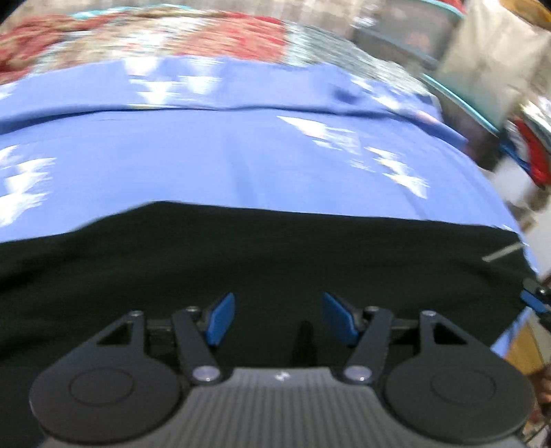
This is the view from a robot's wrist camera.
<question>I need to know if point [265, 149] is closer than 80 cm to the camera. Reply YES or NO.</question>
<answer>YES</answer>
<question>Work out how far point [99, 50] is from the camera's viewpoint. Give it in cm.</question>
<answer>36.1 cm</answer>
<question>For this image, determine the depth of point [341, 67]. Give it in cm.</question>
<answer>59.0 cm</answer>
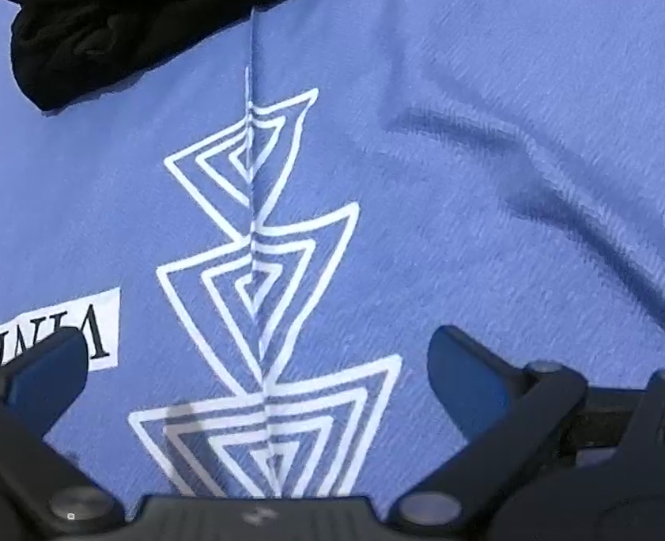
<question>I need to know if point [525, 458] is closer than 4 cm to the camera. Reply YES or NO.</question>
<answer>NO</answer>
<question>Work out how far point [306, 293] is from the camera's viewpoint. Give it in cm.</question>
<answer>19.5 cm</answer>
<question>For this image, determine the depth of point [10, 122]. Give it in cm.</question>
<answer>31.3 cm</answer>
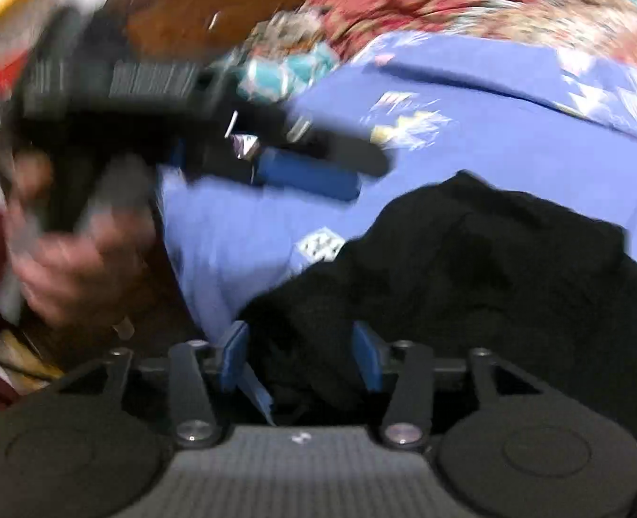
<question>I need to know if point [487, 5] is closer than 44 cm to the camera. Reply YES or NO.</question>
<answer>NO</answer>
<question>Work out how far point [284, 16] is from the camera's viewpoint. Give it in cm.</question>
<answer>81.1 cm</answer>
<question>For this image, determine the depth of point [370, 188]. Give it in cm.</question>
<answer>36.4 cm</answer>
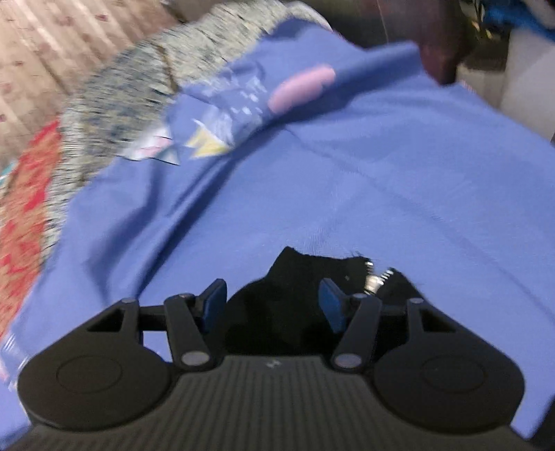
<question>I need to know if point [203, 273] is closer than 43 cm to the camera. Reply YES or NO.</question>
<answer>YES</answer>
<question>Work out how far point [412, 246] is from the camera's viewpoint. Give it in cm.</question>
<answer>15.1 cm</answer>
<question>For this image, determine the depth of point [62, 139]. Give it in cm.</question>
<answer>34.2 cm</answer>
